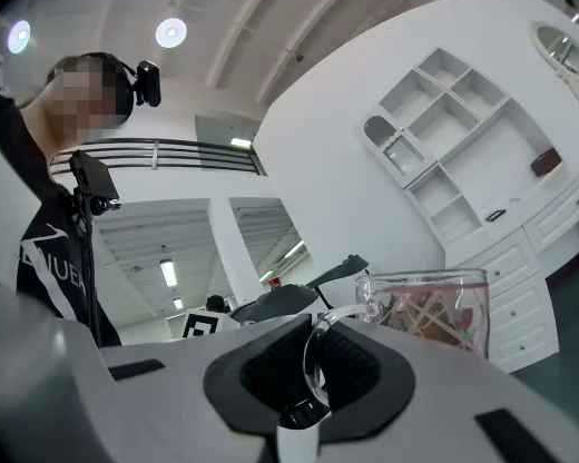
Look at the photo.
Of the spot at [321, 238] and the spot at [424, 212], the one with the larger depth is the spot at [321, 238].
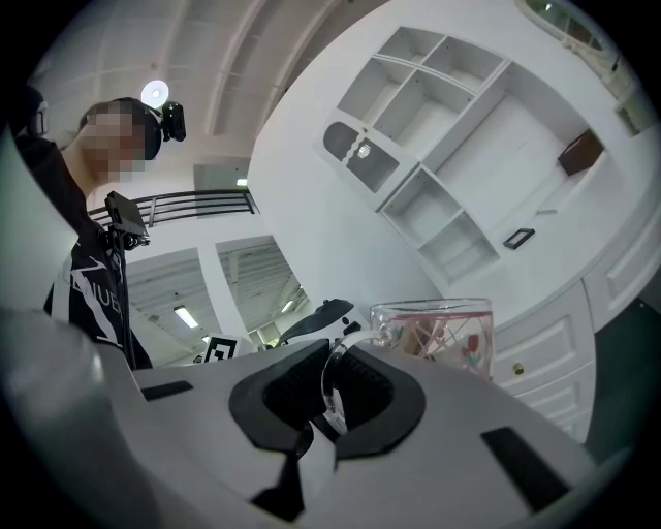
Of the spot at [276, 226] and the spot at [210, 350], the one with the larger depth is the spot at [276, 226].
